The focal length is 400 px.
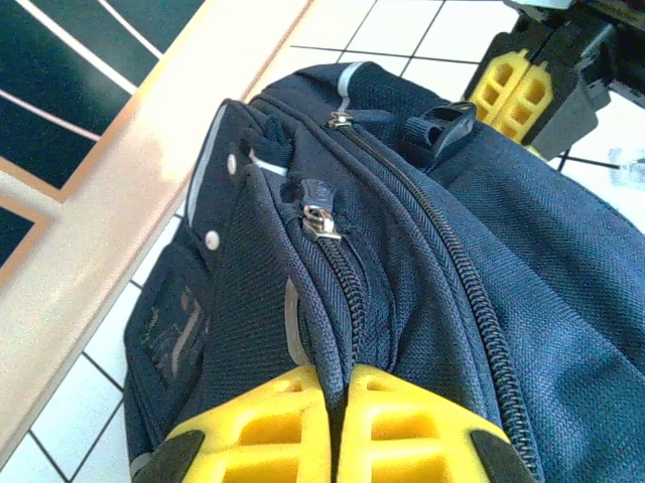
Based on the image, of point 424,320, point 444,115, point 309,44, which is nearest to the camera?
point 424,320

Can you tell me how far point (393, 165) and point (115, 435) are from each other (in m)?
0.429

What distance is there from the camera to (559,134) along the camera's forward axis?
205 mm

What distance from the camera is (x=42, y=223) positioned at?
1.425 feet

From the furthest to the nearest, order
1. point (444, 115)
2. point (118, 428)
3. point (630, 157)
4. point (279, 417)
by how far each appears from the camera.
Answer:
point (118, 428) > point (630, 157) > point (444, 115) > point (279, 417)

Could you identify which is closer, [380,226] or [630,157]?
[380,226]

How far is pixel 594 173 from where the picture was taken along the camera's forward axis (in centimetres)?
34.3

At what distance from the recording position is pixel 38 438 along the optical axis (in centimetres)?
44.5

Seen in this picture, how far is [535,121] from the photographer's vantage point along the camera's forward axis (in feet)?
0.644

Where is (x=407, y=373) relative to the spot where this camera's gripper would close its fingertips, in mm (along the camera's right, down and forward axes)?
(20, -3, 3)

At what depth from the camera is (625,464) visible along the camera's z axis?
88 millimetres

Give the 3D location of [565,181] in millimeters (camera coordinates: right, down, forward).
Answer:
(85, -22, 137)

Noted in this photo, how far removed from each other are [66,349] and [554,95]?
1.838ft

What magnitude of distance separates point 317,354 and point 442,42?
0.496m

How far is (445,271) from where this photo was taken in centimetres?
10.1

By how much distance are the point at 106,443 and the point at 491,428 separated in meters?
0.462

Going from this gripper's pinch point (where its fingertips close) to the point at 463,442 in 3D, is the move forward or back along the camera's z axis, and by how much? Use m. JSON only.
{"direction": "back", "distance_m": 0.033}

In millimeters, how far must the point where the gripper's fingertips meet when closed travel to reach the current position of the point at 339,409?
22

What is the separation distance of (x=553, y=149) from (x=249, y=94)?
458 mm

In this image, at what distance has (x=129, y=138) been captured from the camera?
1.572 ft

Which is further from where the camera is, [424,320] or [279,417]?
[424,320]

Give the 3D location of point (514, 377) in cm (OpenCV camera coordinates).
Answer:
(4.3, 3.0, 8.7)

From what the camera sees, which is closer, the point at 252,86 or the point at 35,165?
the point at 35,165

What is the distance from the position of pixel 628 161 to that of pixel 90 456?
1.920 ft

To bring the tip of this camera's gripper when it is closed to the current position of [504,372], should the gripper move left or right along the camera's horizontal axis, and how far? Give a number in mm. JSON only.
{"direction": "right", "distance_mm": 39}

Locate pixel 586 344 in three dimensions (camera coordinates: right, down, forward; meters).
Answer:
(0.068, 0.026, 0.101)

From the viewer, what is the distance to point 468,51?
1.492ft
